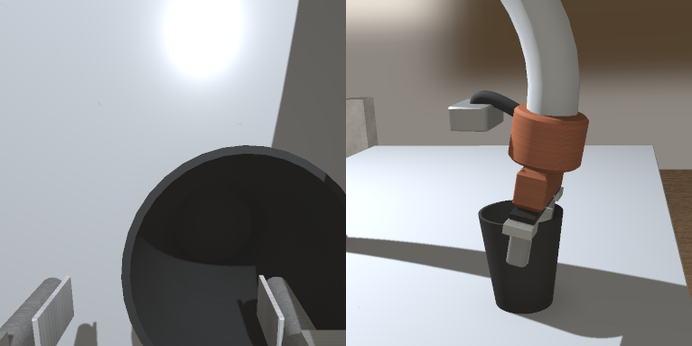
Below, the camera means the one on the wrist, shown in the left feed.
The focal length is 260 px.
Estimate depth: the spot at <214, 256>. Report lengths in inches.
7.4 inches.

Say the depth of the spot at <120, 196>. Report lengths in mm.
194 millimetres.

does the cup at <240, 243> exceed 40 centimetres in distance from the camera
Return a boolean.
False

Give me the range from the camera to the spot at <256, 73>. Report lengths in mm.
193 millimetres.

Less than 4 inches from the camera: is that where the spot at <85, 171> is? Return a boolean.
False

